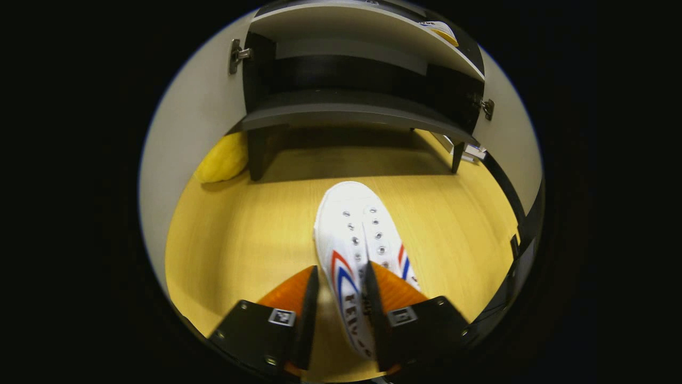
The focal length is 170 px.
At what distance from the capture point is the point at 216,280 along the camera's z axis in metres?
0.132

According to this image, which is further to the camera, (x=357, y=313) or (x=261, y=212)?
(x=261, y=212)

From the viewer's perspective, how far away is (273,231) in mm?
199

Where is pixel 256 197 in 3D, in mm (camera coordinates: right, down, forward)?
(-125, 5, 234)

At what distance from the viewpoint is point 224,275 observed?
0.459ft

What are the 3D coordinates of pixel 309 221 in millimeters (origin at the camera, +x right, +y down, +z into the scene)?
(-39, 39, 219)

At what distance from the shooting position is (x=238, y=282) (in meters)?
0.138

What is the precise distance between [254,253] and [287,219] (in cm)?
6.8

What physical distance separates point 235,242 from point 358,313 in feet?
0.543

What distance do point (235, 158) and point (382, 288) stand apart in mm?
264

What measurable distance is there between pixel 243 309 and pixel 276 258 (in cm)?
11.2

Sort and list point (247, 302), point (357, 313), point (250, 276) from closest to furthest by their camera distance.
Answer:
1. point (247, 302)
2. point (357, 313)
3. point (250, 276)

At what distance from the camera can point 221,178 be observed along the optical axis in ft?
0.767

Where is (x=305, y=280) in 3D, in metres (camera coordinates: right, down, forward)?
(-0.026, 0.074, 0.113)

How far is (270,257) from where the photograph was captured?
6.76 inches

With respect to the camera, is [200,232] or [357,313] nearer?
[357,313]

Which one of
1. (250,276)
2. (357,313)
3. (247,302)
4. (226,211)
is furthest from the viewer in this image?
(226,211)

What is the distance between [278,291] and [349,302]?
2.34 inches

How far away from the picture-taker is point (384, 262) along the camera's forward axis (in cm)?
14.4

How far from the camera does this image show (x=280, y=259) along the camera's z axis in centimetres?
17.3

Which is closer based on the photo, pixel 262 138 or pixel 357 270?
pixel 357 270

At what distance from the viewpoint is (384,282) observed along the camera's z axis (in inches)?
4.10

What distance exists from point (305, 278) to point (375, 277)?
0.179 feet
